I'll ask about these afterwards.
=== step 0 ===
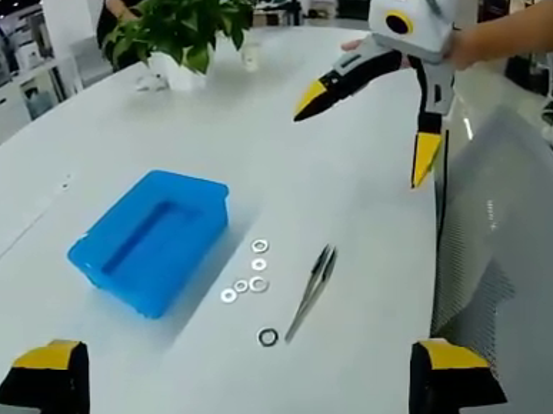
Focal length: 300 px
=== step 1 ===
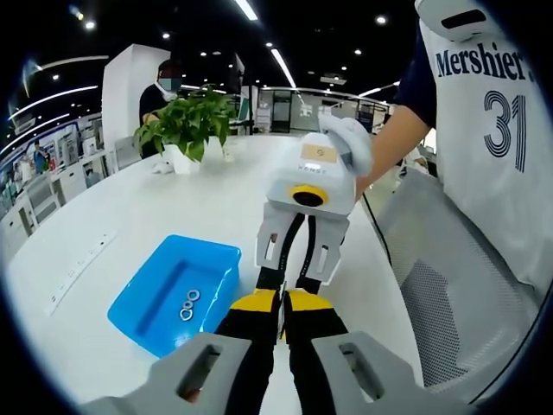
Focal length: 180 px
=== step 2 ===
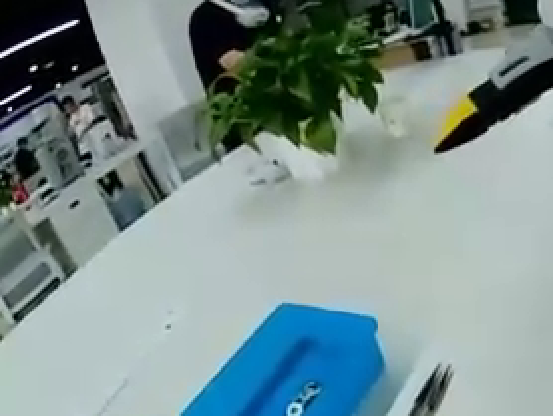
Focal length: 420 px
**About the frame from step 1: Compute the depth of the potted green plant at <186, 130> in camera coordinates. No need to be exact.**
Approximately 517 millimetres.

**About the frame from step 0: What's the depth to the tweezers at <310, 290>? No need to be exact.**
The camera is 293 millimetres from the tweezers at <310, 290>.

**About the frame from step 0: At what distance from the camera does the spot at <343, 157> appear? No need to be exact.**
Around 471 millimetres.

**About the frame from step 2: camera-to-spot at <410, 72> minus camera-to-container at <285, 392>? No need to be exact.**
1234 millimetres farther.

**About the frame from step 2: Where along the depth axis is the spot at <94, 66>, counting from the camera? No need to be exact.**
About 4751 millimetres from the camera.

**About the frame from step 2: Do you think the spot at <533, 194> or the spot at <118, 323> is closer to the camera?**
Should be the spot at <533, 194>.

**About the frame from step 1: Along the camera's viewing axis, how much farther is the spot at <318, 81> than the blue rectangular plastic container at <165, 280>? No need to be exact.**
Estimated 4423 millimetres.

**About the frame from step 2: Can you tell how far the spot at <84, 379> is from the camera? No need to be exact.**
556 millimetres from the camera.

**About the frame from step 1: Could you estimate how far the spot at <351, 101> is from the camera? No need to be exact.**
4957 millimetres or so.

